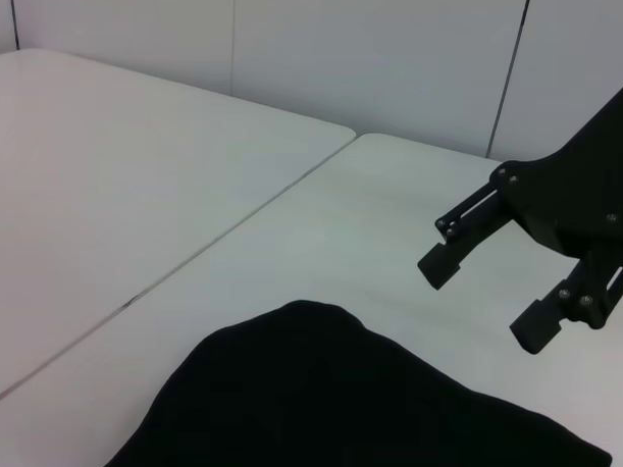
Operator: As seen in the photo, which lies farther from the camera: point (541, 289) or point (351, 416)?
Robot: Point (541, 289)
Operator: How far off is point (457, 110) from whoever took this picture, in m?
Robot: 0.778 m
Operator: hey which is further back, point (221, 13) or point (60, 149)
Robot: Point (221, 13)
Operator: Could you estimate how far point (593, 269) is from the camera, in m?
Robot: 0.289 m
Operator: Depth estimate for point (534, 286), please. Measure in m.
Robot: 0.528 m
